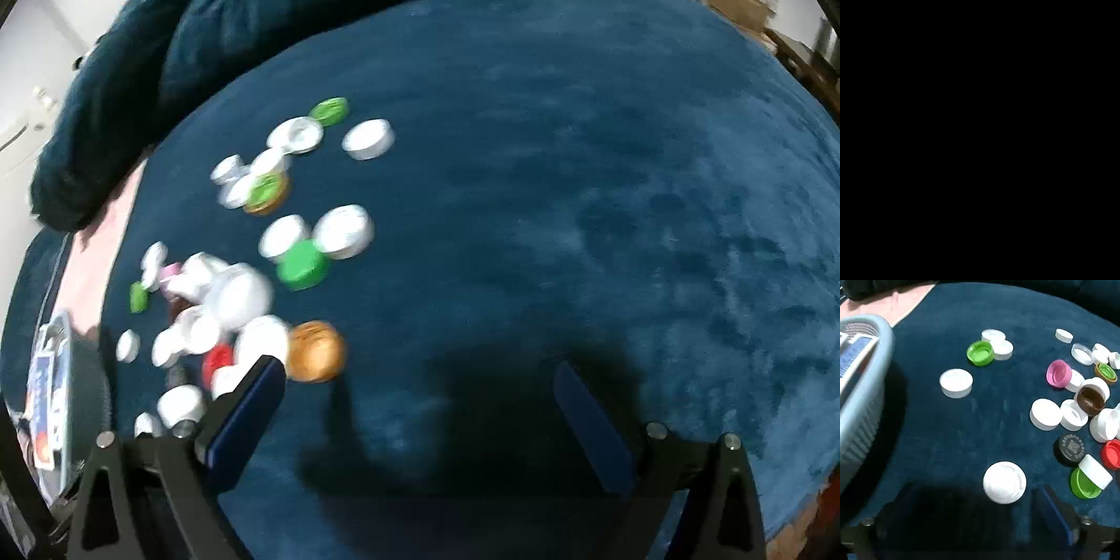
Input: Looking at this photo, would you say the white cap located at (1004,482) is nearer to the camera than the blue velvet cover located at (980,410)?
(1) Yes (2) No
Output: 1
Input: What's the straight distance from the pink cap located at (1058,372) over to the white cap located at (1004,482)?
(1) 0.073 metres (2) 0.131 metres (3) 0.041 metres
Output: 2
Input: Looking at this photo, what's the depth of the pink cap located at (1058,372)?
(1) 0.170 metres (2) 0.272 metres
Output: 1
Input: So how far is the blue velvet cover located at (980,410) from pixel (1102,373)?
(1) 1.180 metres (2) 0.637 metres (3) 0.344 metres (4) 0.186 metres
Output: 4
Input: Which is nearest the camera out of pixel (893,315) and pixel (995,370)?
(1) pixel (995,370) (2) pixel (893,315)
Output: 1
